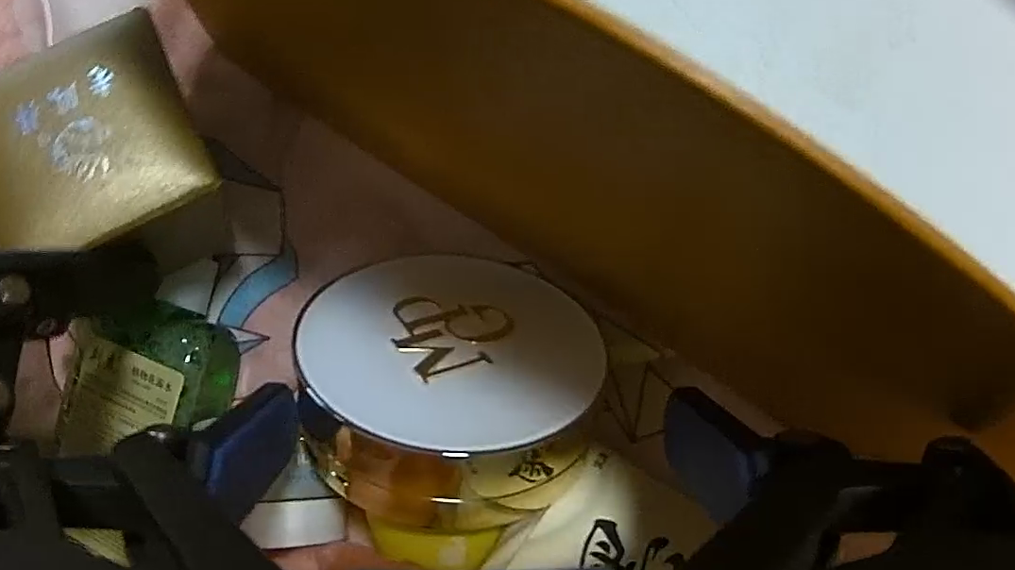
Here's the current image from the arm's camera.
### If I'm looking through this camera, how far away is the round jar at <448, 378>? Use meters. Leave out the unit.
0.144

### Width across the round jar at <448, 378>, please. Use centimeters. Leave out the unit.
6.2

